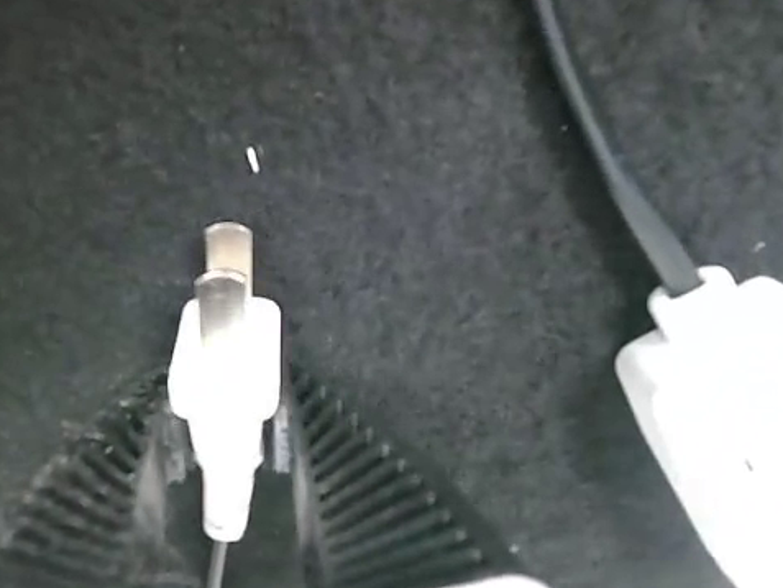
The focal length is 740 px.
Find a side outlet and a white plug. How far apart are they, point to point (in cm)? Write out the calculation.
Side outlet: at (736, 459), depth ≈ 11.0 cm
White plug: at (224, 345), depth ≈ 10.8 cm
Offset in the image plane ≈ 7.7 cm
Depth offset = 11.0 − 10.8 = 0.2 cm
Total distance = √(offset in the image plane² + depth offset²) = √(7.7² + 0.2²) = 7.7 cm
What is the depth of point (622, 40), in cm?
10.2
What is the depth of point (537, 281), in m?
0.12
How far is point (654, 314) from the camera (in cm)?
11.4
